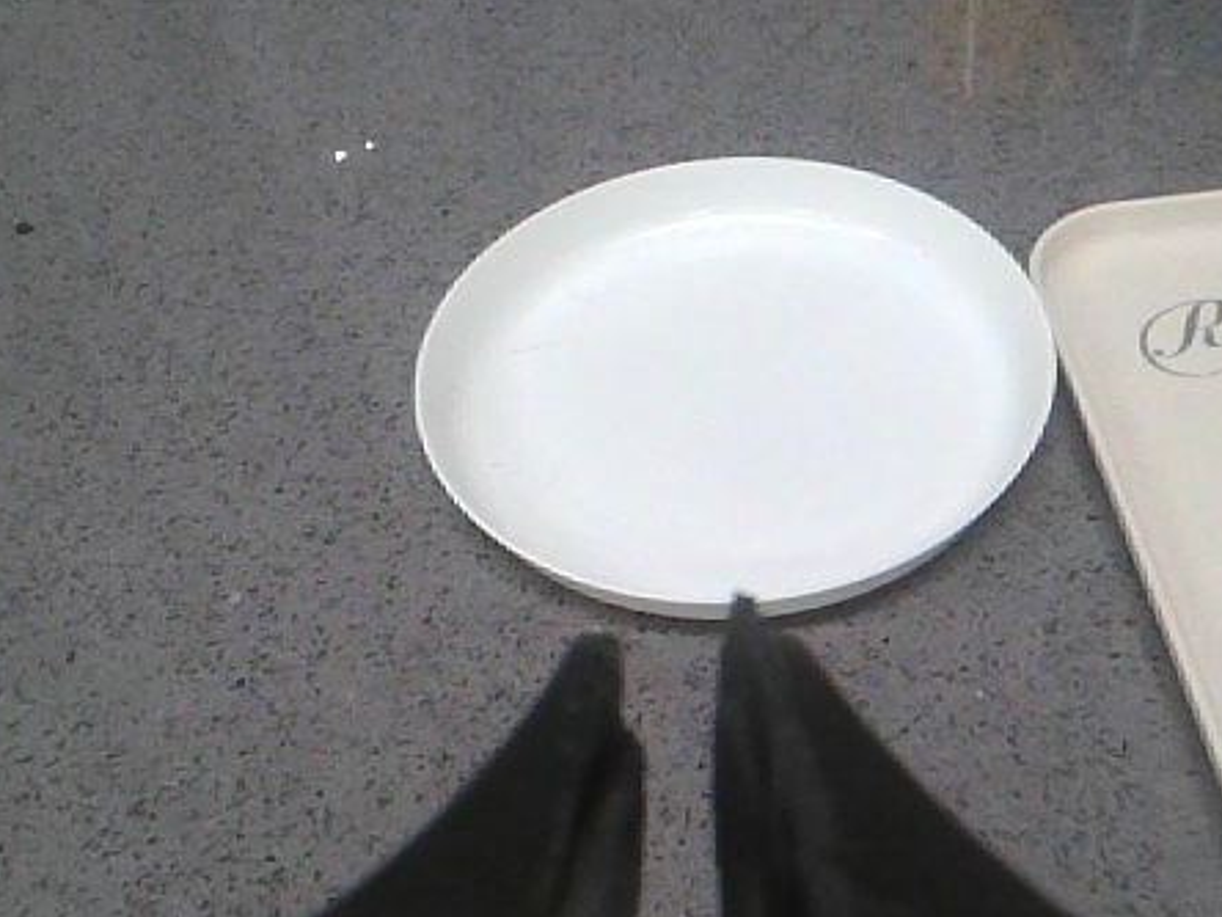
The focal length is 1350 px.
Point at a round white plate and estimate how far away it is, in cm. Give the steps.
Location: (722, 378)
Opposite edges: (416, 408), (1056, 366)
Size in the image = √((1056 − 416)² + (408 − 366)²) = 641 px
True size ≈ 18.1 cm
Distance = focal length × true size ÷ size in the image = 1350 × 18.1 ÷ 641 = 38.1 cm
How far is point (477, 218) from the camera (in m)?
0.482
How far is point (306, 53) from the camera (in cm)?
57.3
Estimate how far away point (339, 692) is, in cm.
34.4
